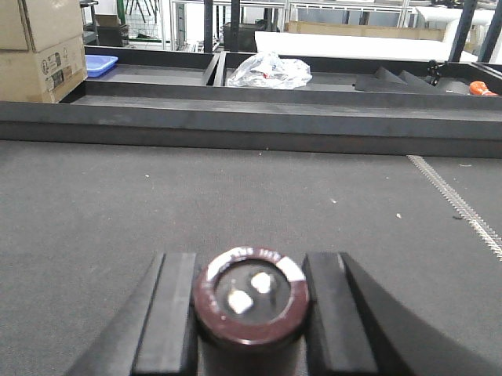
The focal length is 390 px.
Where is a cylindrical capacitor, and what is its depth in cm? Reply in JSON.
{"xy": [252, 291], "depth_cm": 9.8}
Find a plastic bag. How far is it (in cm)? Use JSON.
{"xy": [262, 70], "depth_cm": 137.6}
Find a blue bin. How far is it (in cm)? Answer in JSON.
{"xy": [98, 64], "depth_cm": 154.7}
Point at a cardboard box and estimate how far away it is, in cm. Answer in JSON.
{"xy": [296, 27], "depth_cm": 311.9}
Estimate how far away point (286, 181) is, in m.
0.661
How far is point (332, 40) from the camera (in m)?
2.127
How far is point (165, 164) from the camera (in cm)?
69.5
